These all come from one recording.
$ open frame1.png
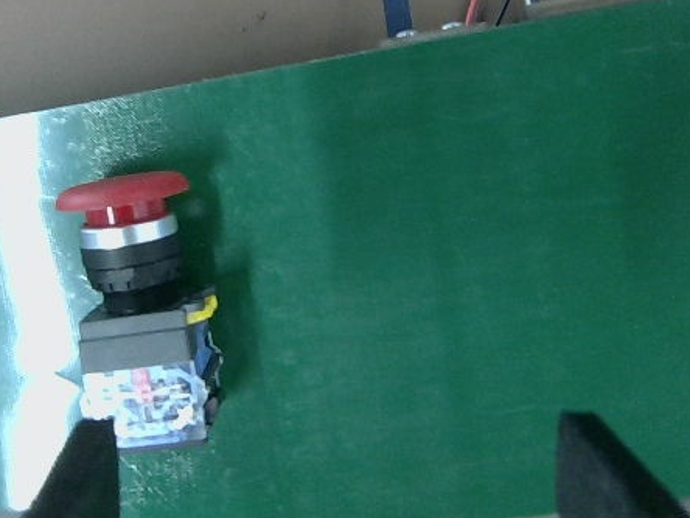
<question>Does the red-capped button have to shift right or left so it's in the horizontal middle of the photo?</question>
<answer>Right</answer>
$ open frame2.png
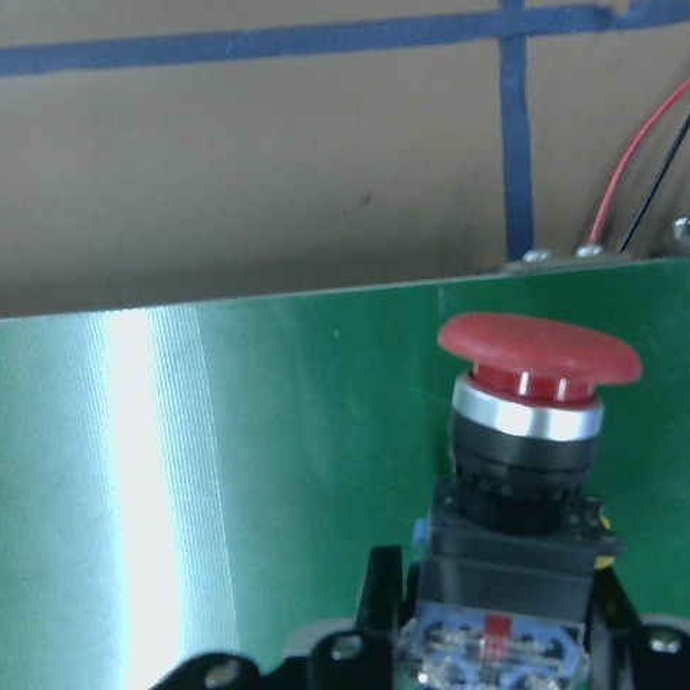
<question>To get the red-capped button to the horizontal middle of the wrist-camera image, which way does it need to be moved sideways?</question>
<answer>Left</answer>
